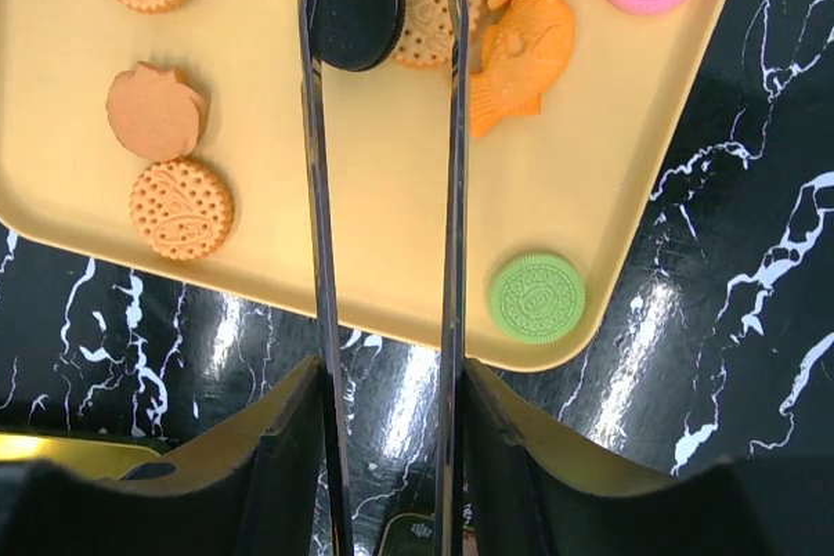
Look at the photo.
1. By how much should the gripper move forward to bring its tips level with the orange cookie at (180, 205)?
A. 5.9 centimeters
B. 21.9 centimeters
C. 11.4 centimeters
C. 11.4 centimeters
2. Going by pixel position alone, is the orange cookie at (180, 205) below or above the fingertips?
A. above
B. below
A. above
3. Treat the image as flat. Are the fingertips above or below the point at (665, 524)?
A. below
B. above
B. above
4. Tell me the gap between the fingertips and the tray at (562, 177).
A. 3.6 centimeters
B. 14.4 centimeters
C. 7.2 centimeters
B. 14.4 centimeters
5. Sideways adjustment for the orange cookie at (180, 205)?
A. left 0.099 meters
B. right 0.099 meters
A. left 0.099 meters
